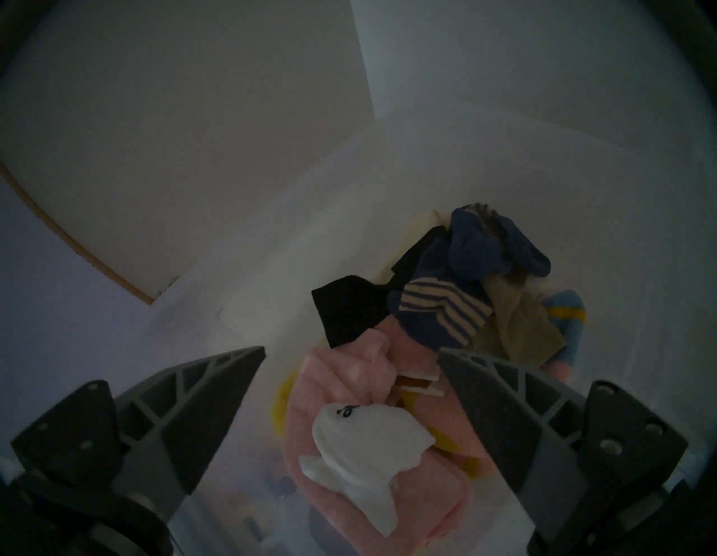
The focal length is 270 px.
line length the spot at (309, 241) to the spot at (451, 228) (mm):
292
line length the spot at (346, 109) to the spot at (110, 277) (mm):
443
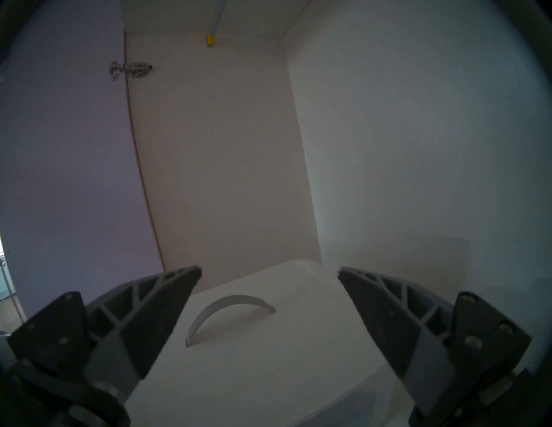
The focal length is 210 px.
line length the spot at (314, 160) to the spot at (337, 47) (mm):
322
line length the spot at (281, 25) to the spot at (321, 167) (mm):
484
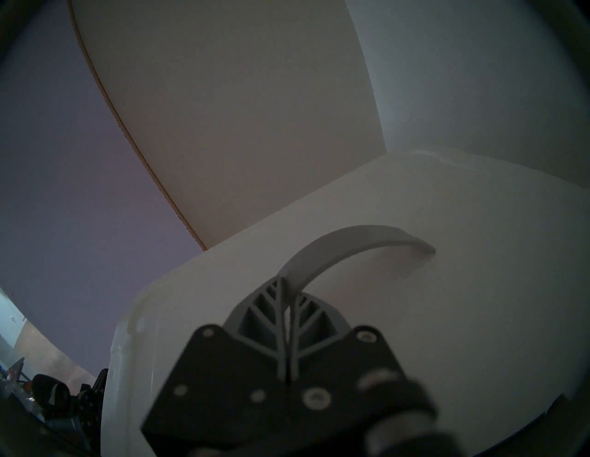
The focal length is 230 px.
line length the spot at (98, 367) to the spot at (239, 81) (mm):
788
line length the spot at (161, 155) to the spot at (178, 213) (mm):
114
